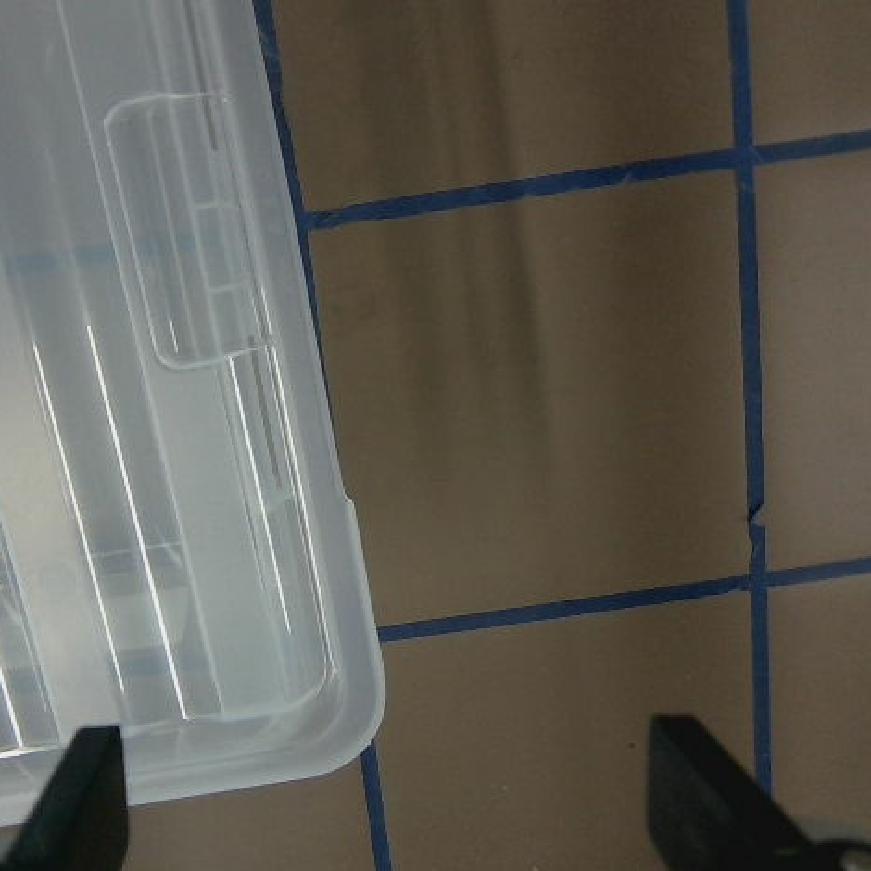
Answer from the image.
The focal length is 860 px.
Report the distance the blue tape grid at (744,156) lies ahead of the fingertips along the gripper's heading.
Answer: Around 31.3 centimeters forward.
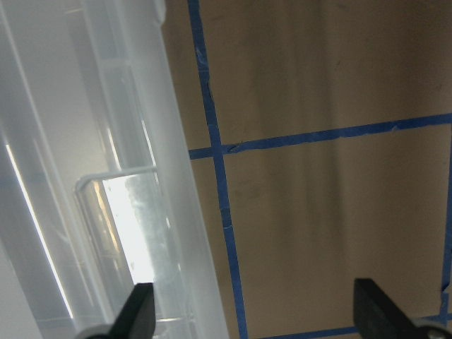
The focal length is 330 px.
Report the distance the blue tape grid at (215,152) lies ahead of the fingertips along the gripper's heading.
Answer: Around 17.4 centimeters forward.
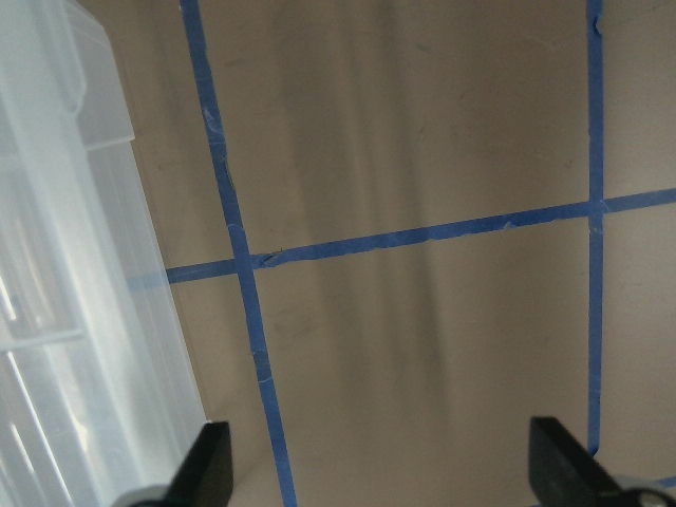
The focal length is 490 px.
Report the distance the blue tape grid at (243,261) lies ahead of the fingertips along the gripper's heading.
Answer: Around 16.1 centimeters forward.
